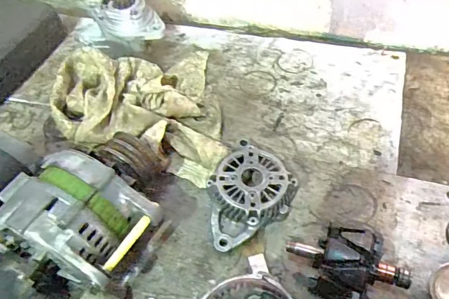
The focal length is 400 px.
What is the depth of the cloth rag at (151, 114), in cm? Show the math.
Edge pixels: (50, 116), (221, 116)
Physical span ≈ 29.0 cm
Apparent span = 221 − 50 = 171 px
Depth = focal length × physical span ÷ apparent span = 400 × 29.0 ÷ 171 = 67.8 cm
